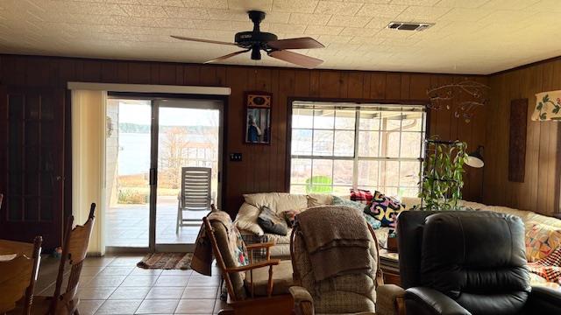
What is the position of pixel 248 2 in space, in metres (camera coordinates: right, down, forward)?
(-0.23, -1.11, 2.75)

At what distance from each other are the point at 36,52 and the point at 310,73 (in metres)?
3.34

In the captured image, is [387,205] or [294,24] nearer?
[294,24]

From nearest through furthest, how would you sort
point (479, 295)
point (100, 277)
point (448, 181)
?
1. point (479, 295)
2. point (448, 181)
3. point (100, 277)

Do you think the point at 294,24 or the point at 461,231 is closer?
the point at 461,231

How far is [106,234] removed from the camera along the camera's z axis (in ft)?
16.1

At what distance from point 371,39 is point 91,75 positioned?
3.43 metres

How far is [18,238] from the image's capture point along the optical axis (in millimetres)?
4758

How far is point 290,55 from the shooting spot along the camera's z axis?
3.05 meters

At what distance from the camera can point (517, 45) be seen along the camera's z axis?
3.72 metres

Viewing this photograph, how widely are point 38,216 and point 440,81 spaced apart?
5.48 m

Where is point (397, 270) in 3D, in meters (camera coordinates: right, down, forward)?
(0.88, 0.86, 2.91)

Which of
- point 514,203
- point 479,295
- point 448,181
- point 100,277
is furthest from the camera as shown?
point 514,203

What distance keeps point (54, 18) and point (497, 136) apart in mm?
5196

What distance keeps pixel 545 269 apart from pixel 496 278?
4.31ft

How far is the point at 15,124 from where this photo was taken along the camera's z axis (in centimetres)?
470

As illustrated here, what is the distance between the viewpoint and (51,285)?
12.5ft

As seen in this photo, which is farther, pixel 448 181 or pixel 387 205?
pixel 387 205

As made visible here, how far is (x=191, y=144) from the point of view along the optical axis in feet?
16.5

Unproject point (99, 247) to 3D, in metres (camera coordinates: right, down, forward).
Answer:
(-2.25, 1.12, 4.79)

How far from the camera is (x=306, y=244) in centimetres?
261

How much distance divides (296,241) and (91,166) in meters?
3.30

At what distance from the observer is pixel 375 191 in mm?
5117
